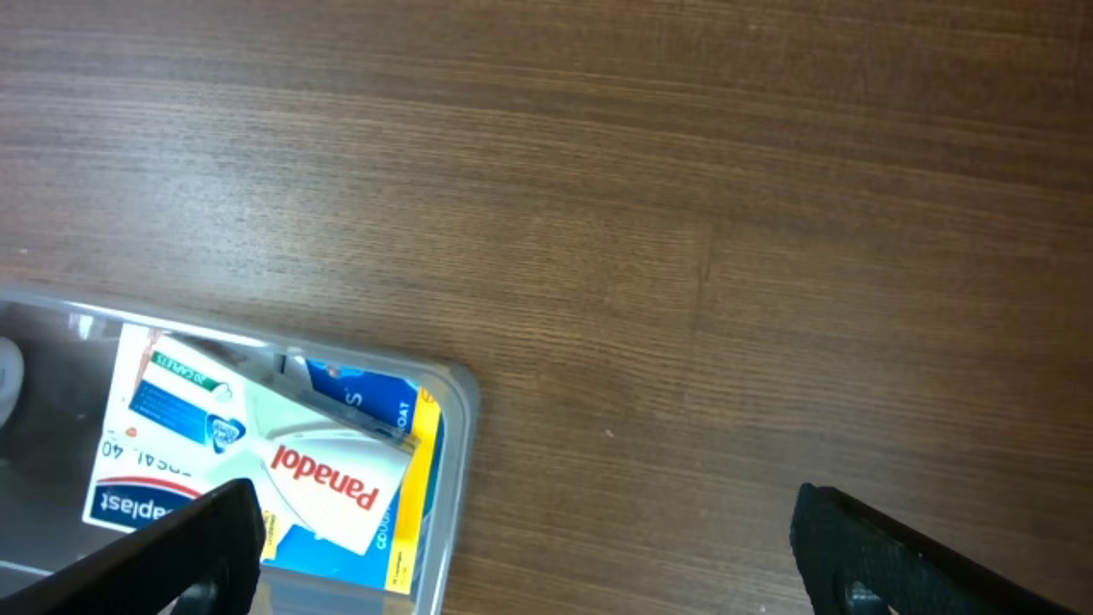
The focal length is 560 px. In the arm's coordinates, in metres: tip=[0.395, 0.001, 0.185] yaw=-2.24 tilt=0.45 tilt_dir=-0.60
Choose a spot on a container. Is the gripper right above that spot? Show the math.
Container: at (62, 327)
Going straight down, the gripper lands at: (555, 378)
Offset right in the picture ~ -0.283 m
Offset up in the picture ~ 0.025 m
Picture right, in the arm's axes = (cos(yaw), sin(yaw)) = (cos(-2.24), sin(-2.24)) = (-0.620, -0.784)
Picture up, in the arm's axes = (-sin(yaw), cos(yaw)) = (0.784, -0.620)
Move = offset right * picture right + offset up * picture up = -0.283 * (-0.620, -0.784) + 0.025 * (0.784, -0.620) = (0.195, 0.206) m
New position = tip + move = (0.395, 0.001) + (0.195, 0.206) = (0.590, 0.207) m
Distance to move = sqrt(0.195**2 + 0.206**2) = 0.284 m
Lined up (within 0.02 m)? 0.284 >= 0.02, so no
